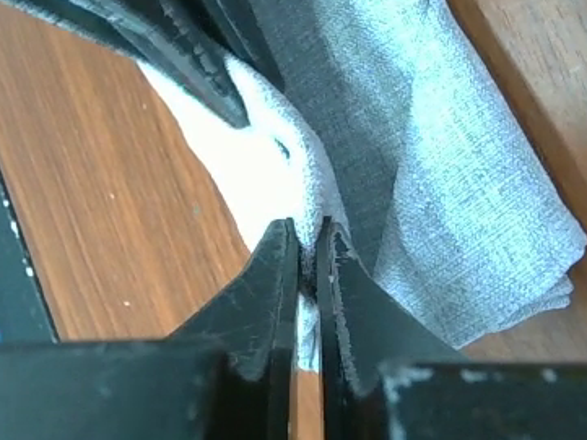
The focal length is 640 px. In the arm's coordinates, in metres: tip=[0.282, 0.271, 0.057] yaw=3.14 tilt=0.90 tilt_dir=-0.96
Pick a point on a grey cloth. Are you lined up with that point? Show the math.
Grey cloth: at (394, 107)
Spot straight below the gripper: (376, 207)
Offset right in the picture ≈ 0.004 m
Offset up in the picture ≈ 0.027 m
Picture right, in the arm's axes = (cos(yaw), sin(yaw)) = (cos(3.14), sin(3.14)) = (-1.000, 0.002)
Picture up, in the arm's axes = (-sin(yaw), cos(yaw)) = (-0.002, -1.000)
Move = offset right · picture right + offset up · picture up = 0.004 · (-1.000, 0.002) + 0.027 · (-0.002, -1.000) = (-0.004, -0.027) m
New position = tip + move = (0.282, 0.271) + (-0.004, -0.027) = (0.278, 0.244) m
Distance to move = √((-0.004)² + (-0.027)²) = 0.027 m
Lined up (within 0.02 m)? 0.027 ≥ 0.02, so no
